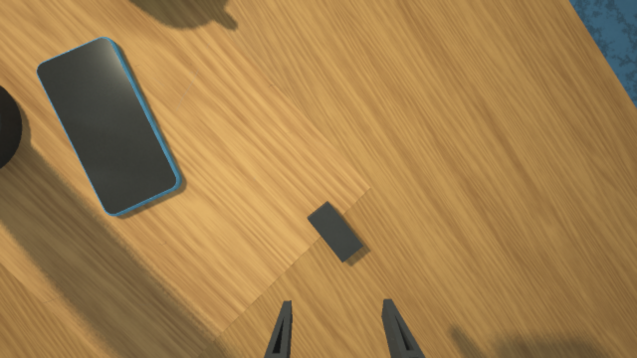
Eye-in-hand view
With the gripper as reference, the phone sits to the left.
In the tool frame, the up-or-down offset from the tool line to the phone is 5 cm up.
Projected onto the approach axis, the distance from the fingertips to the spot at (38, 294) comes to 9 cm.
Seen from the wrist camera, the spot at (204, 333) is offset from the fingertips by 11 cm to the left.
